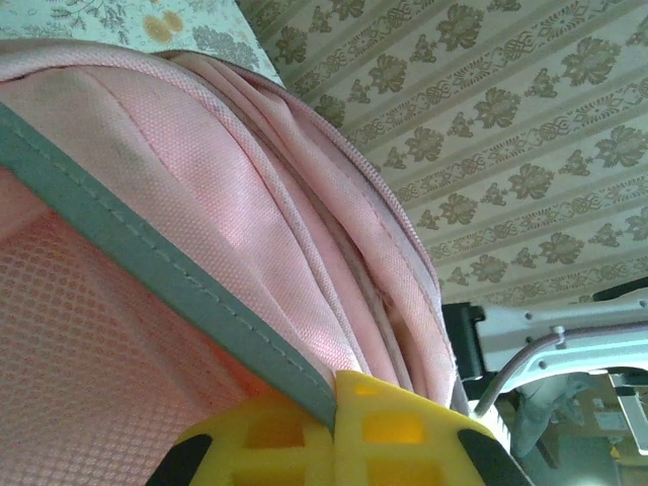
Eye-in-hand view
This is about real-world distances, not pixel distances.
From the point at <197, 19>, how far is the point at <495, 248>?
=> They're about 65.2 centimeters apart.
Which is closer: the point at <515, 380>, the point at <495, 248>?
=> The closer one is the point at <515, 380>.
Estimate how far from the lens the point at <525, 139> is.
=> Approximately 64.9 centimeters.
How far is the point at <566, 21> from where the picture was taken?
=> Maybe 55.6 centimeters.
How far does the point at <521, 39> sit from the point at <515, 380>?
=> ~53.6 centimeters
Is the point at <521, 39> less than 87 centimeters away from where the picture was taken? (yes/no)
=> Yes.
